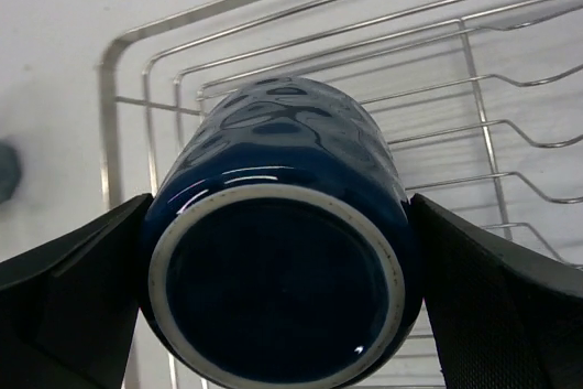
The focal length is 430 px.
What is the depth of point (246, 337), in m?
0.11
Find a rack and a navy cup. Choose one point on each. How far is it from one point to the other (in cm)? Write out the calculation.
Rack: pixel (444, 60), depth: about 29.8 cm
Navy cup: pixel (281, 267), depth: about 10.6 cm
Offset across the image: about 14.2 cm
Depth offset = 29.8 - 10.6 = 19.2 cm
Straight-line distance = sqrt(offset across the image^2 + depth offset^2) = sqrt(14.2^2 + 19.2^2) = 23.9 cm
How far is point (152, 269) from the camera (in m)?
0.11
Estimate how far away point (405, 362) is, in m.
0.29
